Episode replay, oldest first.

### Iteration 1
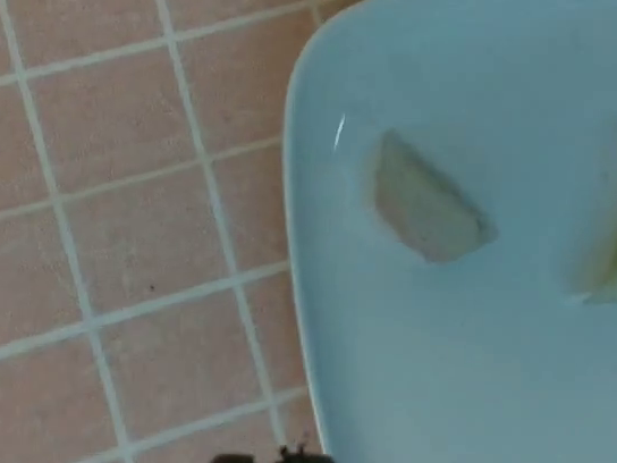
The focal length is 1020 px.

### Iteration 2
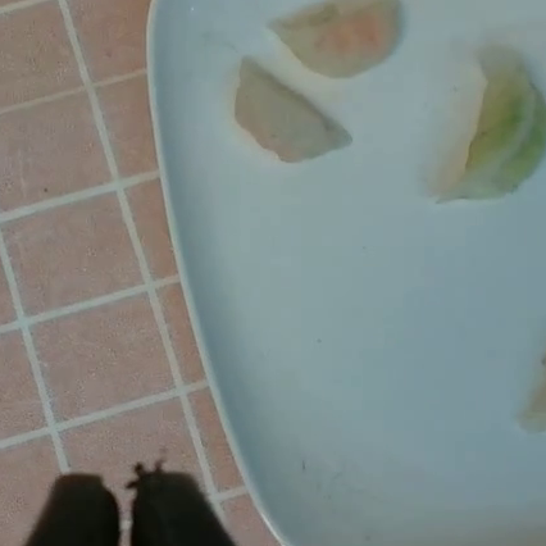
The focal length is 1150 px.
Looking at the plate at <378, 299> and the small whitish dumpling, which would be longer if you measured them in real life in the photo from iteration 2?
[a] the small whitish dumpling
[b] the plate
b
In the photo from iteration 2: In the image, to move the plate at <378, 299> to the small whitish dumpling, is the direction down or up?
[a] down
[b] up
b

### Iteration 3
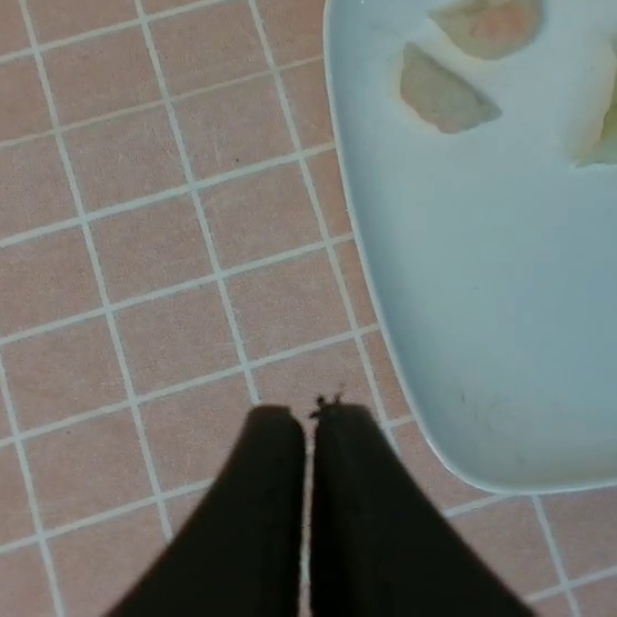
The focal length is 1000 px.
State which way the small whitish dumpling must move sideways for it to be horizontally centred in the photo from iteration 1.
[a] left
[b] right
a
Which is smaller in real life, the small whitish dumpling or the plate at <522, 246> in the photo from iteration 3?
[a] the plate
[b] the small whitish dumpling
b
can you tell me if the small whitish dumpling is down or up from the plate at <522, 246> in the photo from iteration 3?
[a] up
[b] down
a
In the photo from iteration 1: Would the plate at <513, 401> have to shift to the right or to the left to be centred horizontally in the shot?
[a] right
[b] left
b
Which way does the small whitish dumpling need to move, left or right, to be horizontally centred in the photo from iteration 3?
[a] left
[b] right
a
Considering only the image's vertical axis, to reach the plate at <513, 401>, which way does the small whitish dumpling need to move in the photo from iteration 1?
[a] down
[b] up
a
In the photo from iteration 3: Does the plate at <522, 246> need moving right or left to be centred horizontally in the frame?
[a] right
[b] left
b
